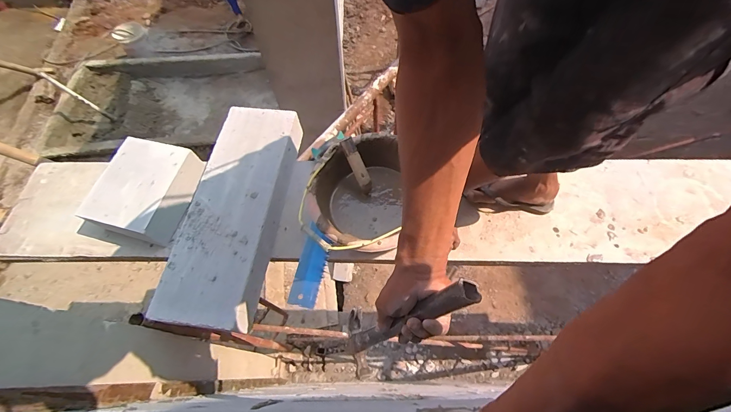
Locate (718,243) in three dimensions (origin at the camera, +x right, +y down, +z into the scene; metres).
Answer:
(0.177, 0.019, 0.160)

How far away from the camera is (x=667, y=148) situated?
159.2 centimetres

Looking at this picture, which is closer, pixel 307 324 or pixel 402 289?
pixel 402 289

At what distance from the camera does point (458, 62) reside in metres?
0.283

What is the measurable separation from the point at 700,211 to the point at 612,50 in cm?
72.8

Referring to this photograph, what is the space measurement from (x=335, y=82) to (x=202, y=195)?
72.9cm

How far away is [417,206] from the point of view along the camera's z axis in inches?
13.32

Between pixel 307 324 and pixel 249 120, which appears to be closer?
pixel 249 120

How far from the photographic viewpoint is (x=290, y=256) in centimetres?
82.3

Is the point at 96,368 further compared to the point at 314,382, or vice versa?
the point at 314,382

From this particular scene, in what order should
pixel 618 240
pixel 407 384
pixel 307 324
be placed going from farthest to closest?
pixel 307 324, pixel 407 384, pixel 618 240

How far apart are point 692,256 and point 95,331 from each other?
86.4 cm

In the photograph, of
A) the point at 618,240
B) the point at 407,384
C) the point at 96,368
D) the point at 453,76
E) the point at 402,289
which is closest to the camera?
the point at 453,76

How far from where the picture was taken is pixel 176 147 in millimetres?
820

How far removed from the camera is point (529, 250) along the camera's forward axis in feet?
2.579

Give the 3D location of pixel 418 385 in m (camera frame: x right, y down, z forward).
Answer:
(0.311, 1.044, 1.850)

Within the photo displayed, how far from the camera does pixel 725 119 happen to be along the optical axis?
1.457 m

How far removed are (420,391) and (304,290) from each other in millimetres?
1438

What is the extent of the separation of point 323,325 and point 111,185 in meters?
1.558

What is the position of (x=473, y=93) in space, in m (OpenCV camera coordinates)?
(0.103, -0.107, 0.302)

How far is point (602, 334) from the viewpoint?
201 millimetres

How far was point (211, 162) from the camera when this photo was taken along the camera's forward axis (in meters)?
0.804

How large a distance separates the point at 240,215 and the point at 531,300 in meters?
2.004
